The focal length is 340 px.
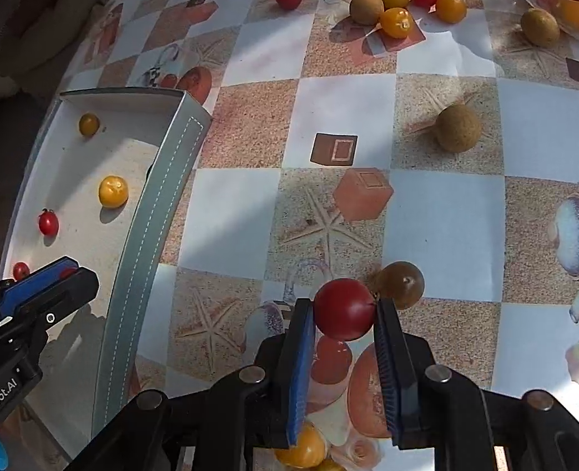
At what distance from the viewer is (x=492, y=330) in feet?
0.463

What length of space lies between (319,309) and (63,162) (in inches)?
13.03

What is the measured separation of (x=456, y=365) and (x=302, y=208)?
4.63 inches

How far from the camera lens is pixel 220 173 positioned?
0.218m

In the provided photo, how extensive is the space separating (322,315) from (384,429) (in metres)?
0.089

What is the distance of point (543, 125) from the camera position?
0.147m

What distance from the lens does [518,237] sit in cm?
14.4

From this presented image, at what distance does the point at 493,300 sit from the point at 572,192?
7.6 cm

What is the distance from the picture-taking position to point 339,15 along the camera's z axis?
21.4 centimetres

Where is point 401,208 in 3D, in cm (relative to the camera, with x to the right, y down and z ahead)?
(5.8, -1.4, 17.0)

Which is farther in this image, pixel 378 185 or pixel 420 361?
pixel 378 185

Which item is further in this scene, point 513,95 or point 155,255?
point 155,255

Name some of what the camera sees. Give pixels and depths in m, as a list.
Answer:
- brownish tomato [402, 284]: 0.144 m
- round brown fruit [457, 127]: 0.146 m

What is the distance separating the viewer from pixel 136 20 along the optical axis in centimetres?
32.3

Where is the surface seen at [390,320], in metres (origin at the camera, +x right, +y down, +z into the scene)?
(0.030, 0.026, 0.097)

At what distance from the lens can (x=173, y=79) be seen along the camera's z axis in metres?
0.261

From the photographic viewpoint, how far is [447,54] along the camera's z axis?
0.583 feet

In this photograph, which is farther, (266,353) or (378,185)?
(378,185)
